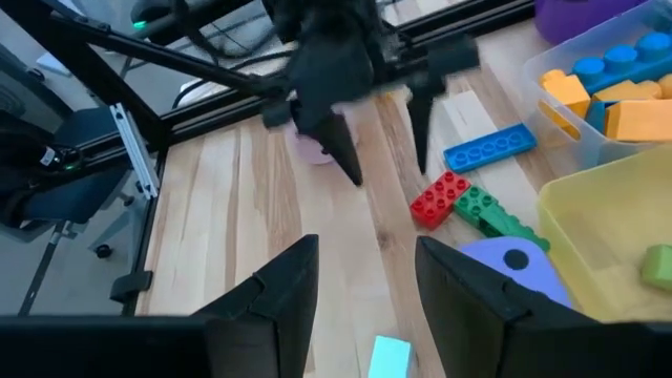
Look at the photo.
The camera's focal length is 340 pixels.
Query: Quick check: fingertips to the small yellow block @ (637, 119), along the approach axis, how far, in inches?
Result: approx. 6.8 inches
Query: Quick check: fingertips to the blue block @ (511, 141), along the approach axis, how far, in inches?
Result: approx. 11.2 inches
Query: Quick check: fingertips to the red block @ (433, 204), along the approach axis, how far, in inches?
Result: approx. 9.5 inches
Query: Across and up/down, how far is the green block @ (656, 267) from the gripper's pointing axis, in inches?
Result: right: 9.7 inches and down: 3.9 inches
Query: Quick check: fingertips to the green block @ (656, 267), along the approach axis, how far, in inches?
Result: approx. 5.5 inches
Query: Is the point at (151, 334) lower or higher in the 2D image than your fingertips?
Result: lower
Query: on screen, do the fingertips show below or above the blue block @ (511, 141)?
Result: below
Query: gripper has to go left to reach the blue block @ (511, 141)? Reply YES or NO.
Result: NO
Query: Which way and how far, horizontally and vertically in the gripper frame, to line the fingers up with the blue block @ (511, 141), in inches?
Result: right: 7.3 inches and down: 1.1 inches
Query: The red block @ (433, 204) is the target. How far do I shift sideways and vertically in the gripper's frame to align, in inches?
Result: right: 3.6 inches and down: 3.4 inches
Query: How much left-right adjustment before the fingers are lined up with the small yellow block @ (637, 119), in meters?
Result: right: 0.225 meters
